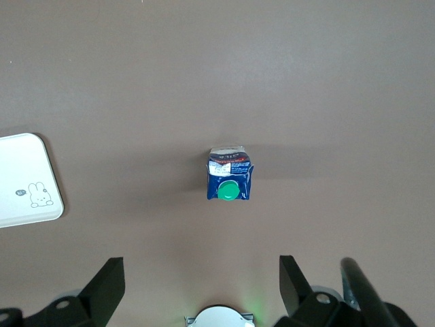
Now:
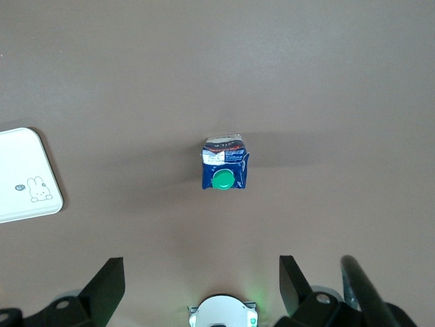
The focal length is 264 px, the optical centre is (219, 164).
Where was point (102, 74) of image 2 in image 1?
[109, 83]
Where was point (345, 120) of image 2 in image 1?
[345, 136]
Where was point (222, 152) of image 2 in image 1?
[228, 164]
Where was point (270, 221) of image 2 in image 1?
[270, 232]
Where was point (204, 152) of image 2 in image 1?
[210, 163]
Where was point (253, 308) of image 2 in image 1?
[250, 319]
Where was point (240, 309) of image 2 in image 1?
[237, 321]
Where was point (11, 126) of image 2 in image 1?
[15, 131]
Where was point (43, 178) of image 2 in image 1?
[45, 184]
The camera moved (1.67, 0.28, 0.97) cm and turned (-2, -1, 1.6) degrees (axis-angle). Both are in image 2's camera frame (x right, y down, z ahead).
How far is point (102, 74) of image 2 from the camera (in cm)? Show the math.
In image 1: (109, 83)
Lens distortion: small
Corrected for the turn = (109, 83) rotated by (2, 1, -1.6) degrees = (111, 76)
Parallax in x = 111 − 102 = 9 px, too small to triangulate
Depth ≈ 57.3 cm
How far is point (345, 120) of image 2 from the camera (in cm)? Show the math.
In image 1: (345, 136)
Lens distortion: small
Corrected for the turn = (345, 136) rotated by (2, 1, -1.6) degrees = (350, 123)
Parallax in x = 350 − 345 = 5 px, too small to triangulate
Depth ≈ 56.9 cm
